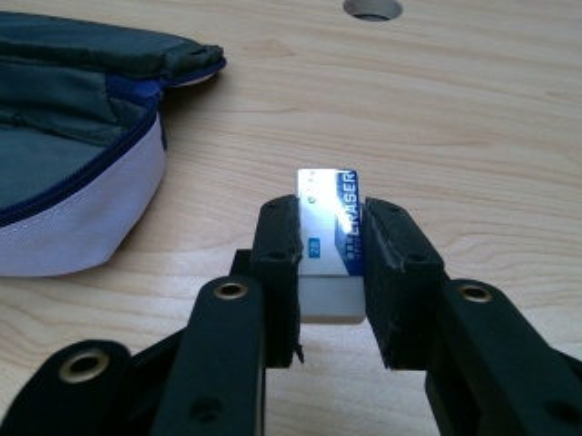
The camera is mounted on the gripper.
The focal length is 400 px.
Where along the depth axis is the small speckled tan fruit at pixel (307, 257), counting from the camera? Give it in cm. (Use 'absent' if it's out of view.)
absent
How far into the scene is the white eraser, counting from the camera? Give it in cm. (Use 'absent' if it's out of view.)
10.6
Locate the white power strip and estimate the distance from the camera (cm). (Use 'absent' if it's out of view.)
absent
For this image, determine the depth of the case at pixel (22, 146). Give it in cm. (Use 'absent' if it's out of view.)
21.6
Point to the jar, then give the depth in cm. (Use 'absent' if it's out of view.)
absent
